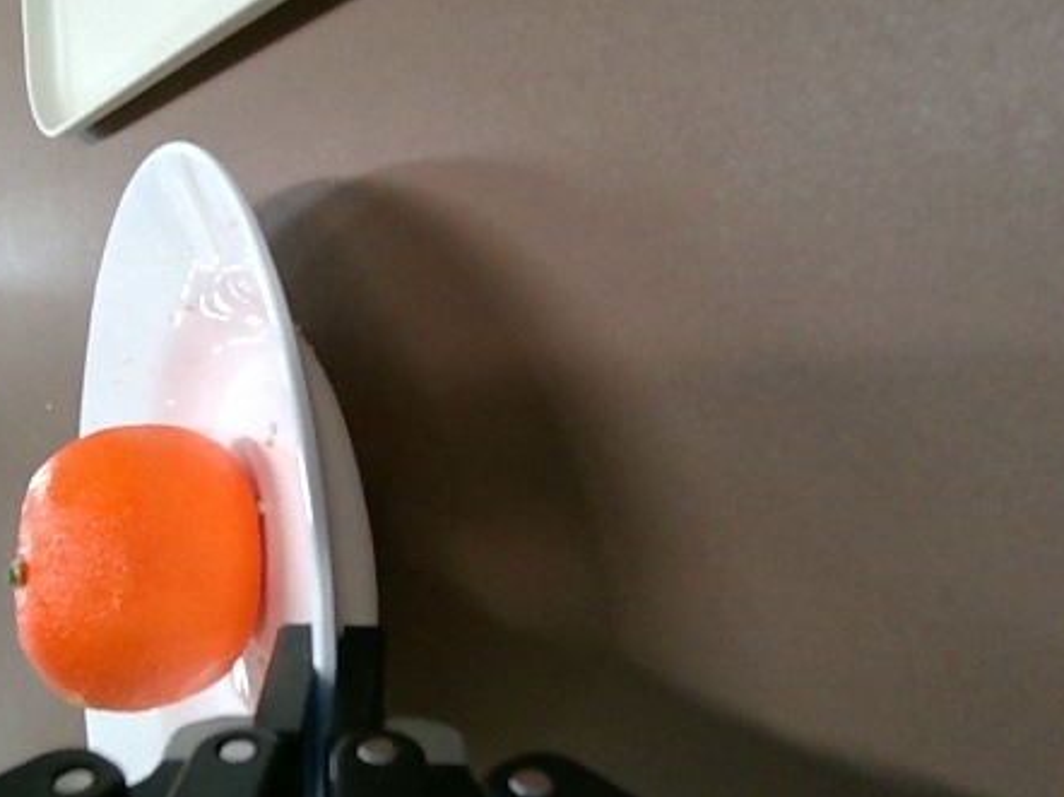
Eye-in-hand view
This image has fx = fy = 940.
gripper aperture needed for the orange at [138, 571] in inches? 2.3 inches.
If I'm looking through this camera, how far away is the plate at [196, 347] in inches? 10.3 inches.
